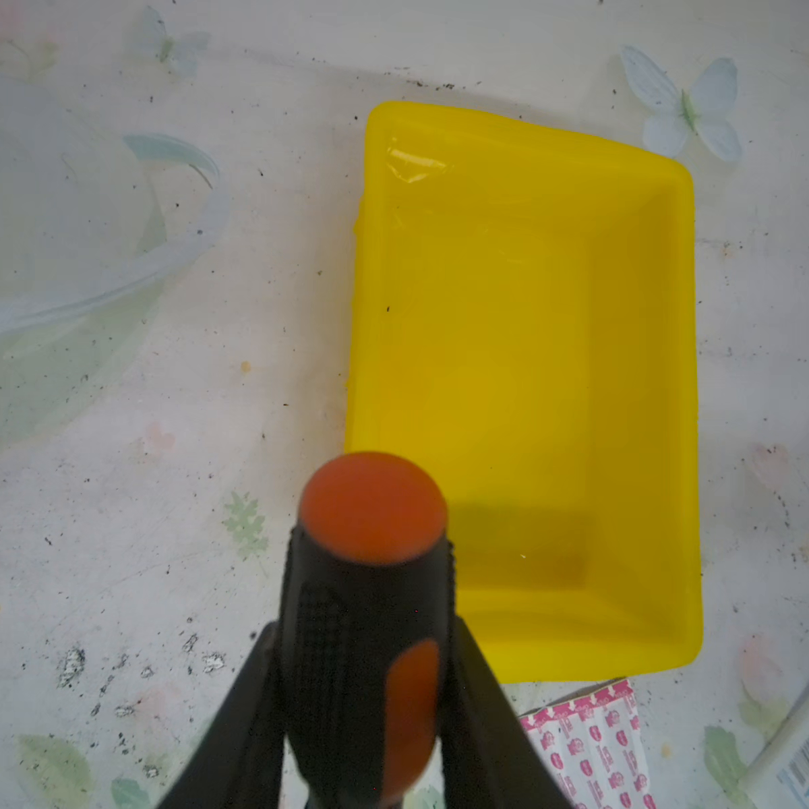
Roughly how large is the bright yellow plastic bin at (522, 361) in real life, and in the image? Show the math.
Real span: about 24.5 cm
Edge pixels: (515, 121), (527, 680)
Span in pixels = sqrt((527 - 515)^2 + (680 - 121)^2) = 559 px
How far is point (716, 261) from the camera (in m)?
0.334
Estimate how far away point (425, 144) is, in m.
0.225
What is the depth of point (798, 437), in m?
0.332
